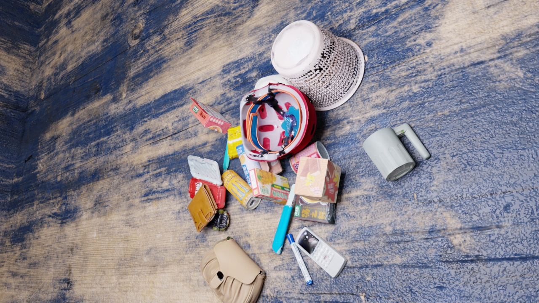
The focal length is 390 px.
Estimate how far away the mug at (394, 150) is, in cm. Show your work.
Edges: (379, 129), (409, 171)
True size parallel to the image plane ≈ 12.3 cm
Size in pixels = √((409 - 379)² + (171 - 129)²) = 52 px
Depth = focal length · true size / size in pixels = 390 · 12.3 / 52 = 92.2 cm
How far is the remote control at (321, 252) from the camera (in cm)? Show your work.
Edges: (298, 234), (341, 270)
True size parallel to the image plane ≈ 14.7 cm
Size in pixels = √((341 - 298)² + (270 - 234)²) = 56 px
Depth = focal length · true size / size in pixels = 390 · 14.7 / 56 = 102.4 cm
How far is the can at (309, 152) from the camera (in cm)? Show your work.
Edges: (290, 164), (326, 149)
True size parallel to the image plane ≈ 10.9 cm
Size in pixels = √((326 - 290)² + (164 - 149)²) = 39 px
Depth = focal length · true size / size in pixels = 390 · 10.9 / 39 = 109.0 cm
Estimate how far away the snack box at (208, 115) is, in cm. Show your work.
Edges: (189, 107), (229, 127)
True size parallel to the image plane ≈ 15.1 cm
Size in pixels = √((229 - 189)² + (127 - 107)²) = 45 px
Depth = focal length · true size / size in pixels = 390 · 15.1 / 45 = 130.9 cm
